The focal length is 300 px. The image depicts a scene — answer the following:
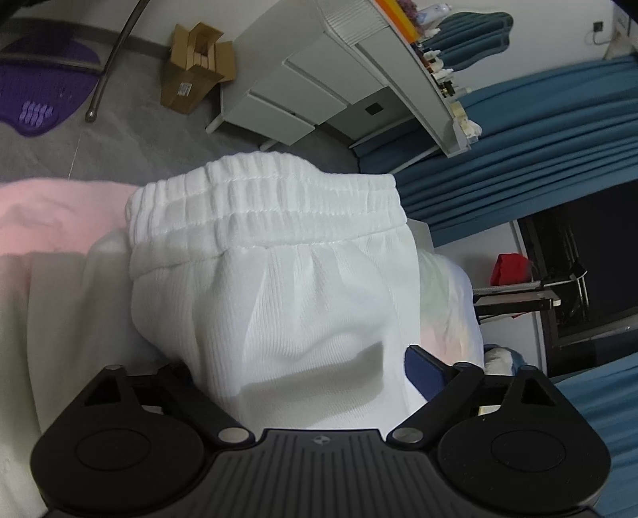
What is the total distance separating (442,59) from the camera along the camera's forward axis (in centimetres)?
116.1

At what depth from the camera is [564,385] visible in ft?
3.73

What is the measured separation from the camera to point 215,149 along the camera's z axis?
1082 millimetres

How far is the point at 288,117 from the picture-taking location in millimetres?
1040

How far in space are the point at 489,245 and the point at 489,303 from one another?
0.79 meters

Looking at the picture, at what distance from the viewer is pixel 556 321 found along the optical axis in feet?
4.61

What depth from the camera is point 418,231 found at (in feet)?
4.21

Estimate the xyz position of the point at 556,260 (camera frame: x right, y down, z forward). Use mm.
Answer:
(1426, -107, 1408)

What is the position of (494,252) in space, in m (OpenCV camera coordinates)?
(1.039, -0.156, 1.592)

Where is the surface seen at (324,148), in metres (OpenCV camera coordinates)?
(0.018, -0.798, 1.737)

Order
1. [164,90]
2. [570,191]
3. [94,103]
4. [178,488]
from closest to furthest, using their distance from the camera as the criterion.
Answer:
[178,488] → [94,103] → [164,90] → [570,191]

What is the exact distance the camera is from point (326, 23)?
0.66 meters

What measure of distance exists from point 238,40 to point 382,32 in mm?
636

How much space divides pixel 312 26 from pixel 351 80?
253 mm

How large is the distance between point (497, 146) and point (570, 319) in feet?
3.82

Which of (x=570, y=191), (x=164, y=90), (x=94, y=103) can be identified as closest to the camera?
(x=94, y=103)

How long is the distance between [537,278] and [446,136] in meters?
0.89

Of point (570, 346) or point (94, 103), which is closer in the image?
point (94, 103)

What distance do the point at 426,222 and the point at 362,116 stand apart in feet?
2.58

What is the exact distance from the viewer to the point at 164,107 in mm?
915

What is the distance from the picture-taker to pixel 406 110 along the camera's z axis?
1663mm

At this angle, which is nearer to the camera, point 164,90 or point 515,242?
point 164,90

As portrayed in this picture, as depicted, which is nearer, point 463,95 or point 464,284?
point 464,284
